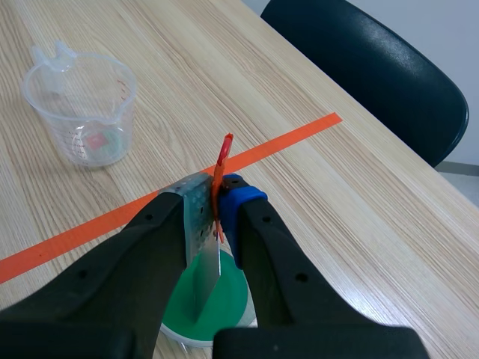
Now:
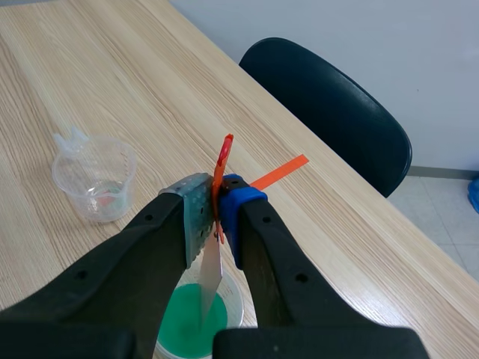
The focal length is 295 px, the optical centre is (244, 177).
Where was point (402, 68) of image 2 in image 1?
[433, 45]
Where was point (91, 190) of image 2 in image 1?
[79, 129]
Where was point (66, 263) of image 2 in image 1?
[40, 213]
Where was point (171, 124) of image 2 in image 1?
[180, 68]
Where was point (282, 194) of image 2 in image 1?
[312, 152]
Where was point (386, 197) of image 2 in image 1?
[433, 167]
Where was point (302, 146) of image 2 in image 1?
[335, 104]
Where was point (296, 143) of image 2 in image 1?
[326, 101]
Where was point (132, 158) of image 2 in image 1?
[131, 82]
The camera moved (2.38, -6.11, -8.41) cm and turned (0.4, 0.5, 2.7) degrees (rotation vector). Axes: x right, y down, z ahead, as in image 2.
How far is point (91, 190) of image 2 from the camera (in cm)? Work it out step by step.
Match in image 1: (79, 129)
Lens distortion: small
Corrected for the turn = (79, 129) rotated by (-0.4, -0.5, -2.7) degrees = (74, 139)
Parallax in y = 139 - 190 = -51 px
Pixels from centre = 139 - 177 = -38 px
Depth = (focal length * move down - pixels from centre * move ahead) / parallax = (295 * (-6.11) - (-38) * (-8.41)) / (-51) = (-1802.45 - 319.58) / (-51) = -2122.03 / (-51) = 41.6 cm
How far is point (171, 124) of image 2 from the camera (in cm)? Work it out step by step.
Match in image 1: (180, 68)
Lens distortion: small
Corrected for the turn = (180, 68) rotated by (-0.4, -0.5, -2.7) degrees = (172, 73)
Parallax in y = 73 - 124 = -51 px
Pixels from centre = 73 - 177 = -104 px
Depth = (focal length * move down - pixels from centre * move ahead) / parallax = (295 * (-6.11) - (-104) * (-8.41)) / (-51) = (-1802.45 - 874.64) / (-51) = -2677.09 / (-51) = 52.5 cm
